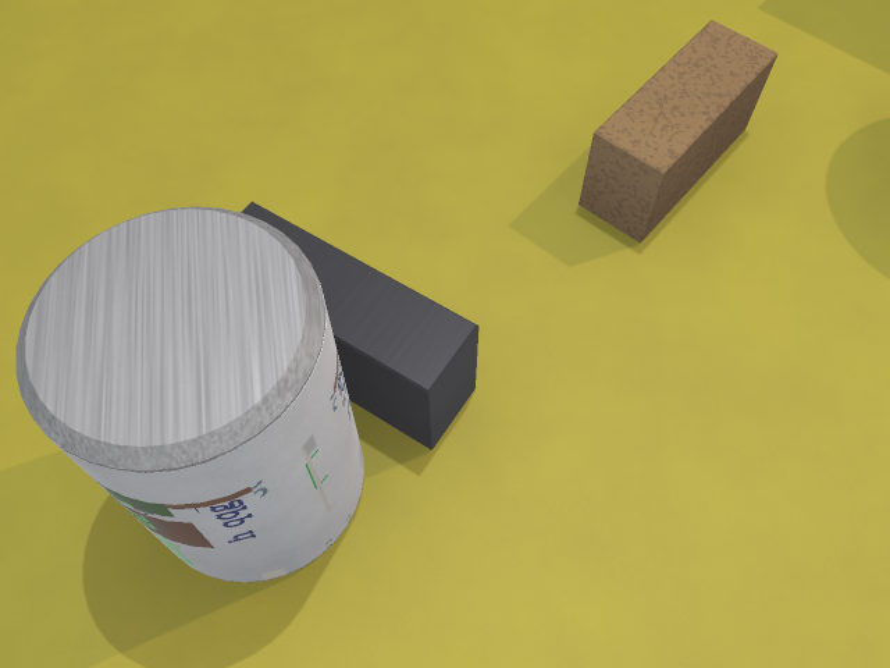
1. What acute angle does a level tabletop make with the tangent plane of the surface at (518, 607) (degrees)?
approximately 0°
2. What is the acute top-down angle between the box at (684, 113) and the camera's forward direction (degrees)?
approximately 42°
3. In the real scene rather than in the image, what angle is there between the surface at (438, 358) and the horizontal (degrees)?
approximately 0°
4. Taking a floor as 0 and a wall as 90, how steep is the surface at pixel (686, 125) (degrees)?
approximately 0°
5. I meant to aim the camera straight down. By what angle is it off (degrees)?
approximately 30°
